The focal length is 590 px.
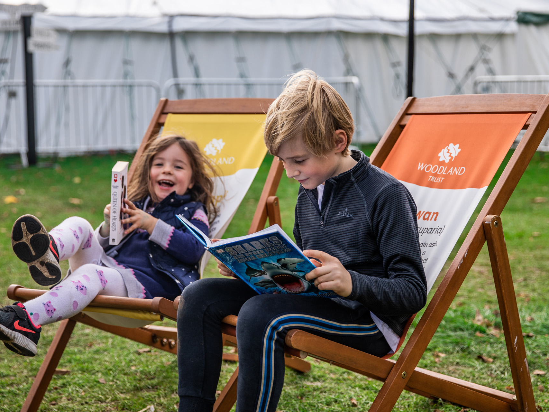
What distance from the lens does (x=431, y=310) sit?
5.78ft

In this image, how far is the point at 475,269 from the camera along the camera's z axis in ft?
13.1

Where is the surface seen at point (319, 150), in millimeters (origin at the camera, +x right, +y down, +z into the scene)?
(128, -159, 1705)

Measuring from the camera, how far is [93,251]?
2.35 meters

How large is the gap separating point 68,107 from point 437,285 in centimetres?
760

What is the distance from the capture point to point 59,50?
9.62 metres

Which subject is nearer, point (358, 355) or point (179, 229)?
point (358, 355)

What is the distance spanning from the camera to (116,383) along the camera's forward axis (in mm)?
2505

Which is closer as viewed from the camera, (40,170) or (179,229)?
(179,229)

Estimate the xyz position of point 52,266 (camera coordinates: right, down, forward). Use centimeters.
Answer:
(-76, 21, 203)

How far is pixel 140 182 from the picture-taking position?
271 centimetres

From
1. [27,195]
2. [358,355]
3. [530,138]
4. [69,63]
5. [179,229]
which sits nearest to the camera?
[358,355]

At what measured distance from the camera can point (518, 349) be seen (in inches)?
73.9

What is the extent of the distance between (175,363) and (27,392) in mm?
646

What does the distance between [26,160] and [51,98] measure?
1.47 m

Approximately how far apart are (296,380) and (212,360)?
96 centimetres

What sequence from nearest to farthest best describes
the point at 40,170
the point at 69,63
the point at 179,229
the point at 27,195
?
1. the point at 179,229
2. the point at 27,195
3. the point at 40,170
4. the point at 69,63

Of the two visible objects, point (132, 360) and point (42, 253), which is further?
point (132, 360)

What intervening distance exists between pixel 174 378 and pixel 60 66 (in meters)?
8.49

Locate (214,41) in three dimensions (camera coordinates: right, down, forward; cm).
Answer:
(-105, -285, 1028)

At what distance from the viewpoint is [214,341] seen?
1.73 metres

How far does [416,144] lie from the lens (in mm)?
2377

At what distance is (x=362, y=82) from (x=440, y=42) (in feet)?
5.32
